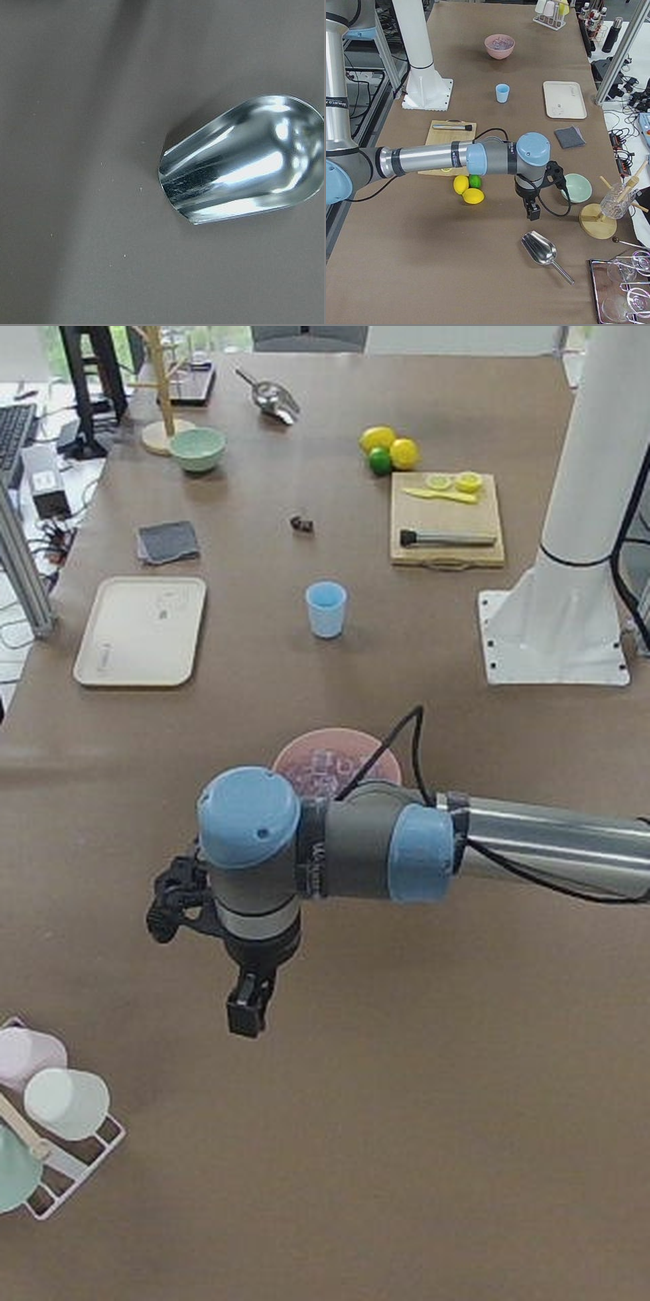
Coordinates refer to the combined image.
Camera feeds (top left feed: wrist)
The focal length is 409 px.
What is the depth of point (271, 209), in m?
0.365
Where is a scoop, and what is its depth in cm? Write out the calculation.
Pixel: (249, 160)
Endpoints: (274, 95), (296, 203)
Size in the image = √((296 - 274)² + (203 - 95)²) = 110 px
Real size ≈ 9.8 cm
Depth = focal length × real size / size in the image = 409 × 9.8 / 110 = 36.4 cm
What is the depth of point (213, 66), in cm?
38.7
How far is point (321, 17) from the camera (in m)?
0.390
